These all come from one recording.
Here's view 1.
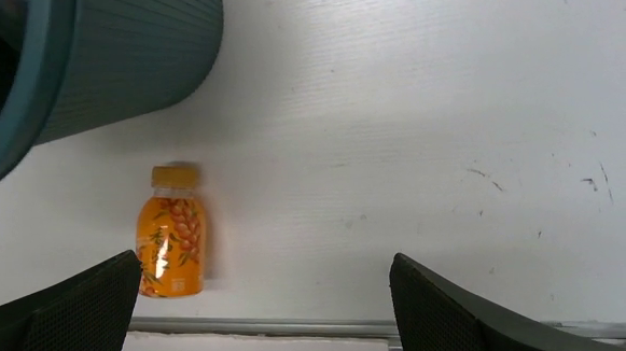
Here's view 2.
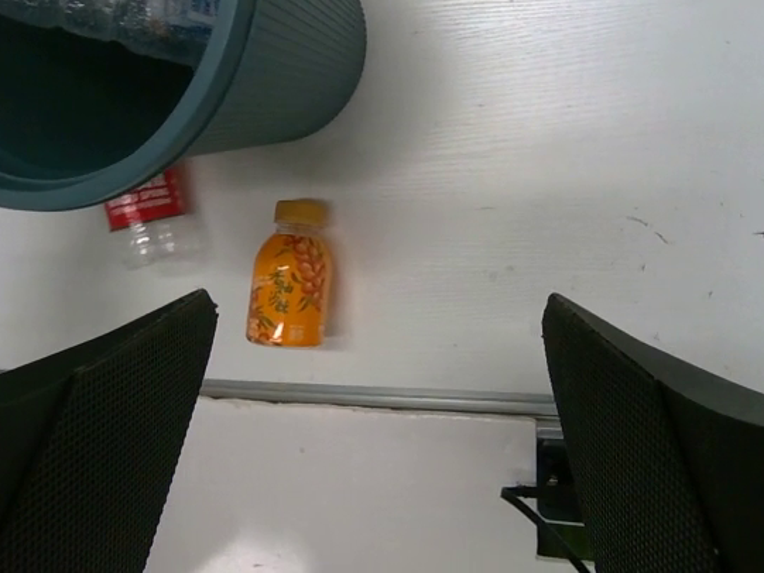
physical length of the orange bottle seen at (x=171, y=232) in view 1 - 12.0 cm
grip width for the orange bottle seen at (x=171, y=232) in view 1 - 6.5 cm
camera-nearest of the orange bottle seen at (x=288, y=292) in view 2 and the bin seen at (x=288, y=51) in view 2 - the bin
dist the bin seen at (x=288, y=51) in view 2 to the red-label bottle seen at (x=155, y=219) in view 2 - 26.1 cm
